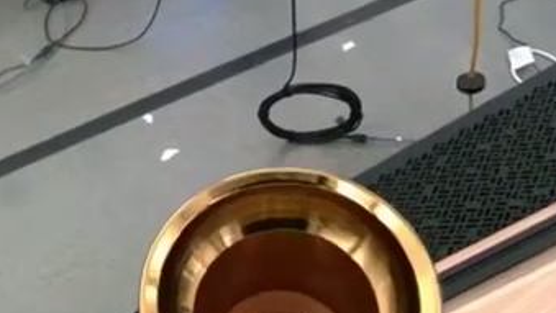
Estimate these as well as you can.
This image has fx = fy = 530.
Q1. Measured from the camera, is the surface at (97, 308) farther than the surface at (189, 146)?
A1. No

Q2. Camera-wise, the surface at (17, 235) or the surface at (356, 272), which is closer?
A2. surface at (356, 272)

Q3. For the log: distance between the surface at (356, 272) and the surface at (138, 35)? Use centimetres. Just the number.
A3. 210

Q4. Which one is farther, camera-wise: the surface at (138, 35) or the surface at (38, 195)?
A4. surface at (138, 35)

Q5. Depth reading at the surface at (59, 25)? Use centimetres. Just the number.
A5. 211

